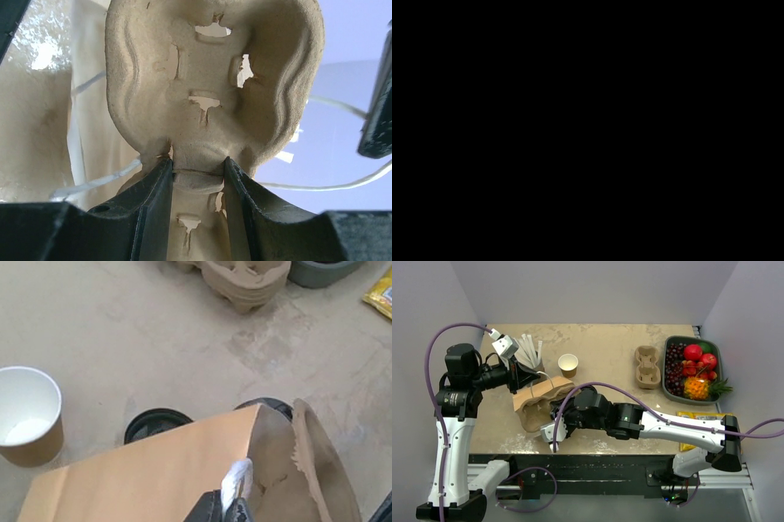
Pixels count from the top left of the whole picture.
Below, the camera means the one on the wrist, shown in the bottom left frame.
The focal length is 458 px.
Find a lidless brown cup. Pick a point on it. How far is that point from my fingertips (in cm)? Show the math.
Where the fingertips would meet: at (223, 502), depth: about 14.8 cm
Lidless brown cup: at (13, 413), depth: about 47.7 cm
Ahead = object depth - fingertip depth = 47.7 - 14.8 = 32.9 cm
Right of the fingertips: about -23.9 cm
Down from the fingertips: about -3.9 cm
Total distance = sqrt(ahead^2 + right^2 + down^2) = sqrt(32.9^2 + (-23.9)^2 + (-3.9)^2) = 40.9 cm
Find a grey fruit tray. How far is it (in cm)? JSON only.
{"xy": [336, 267], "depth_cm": 65.2}
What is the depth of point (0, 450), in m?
0.439
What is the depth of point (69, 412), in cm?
53.9
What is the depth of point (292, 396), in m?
0.607
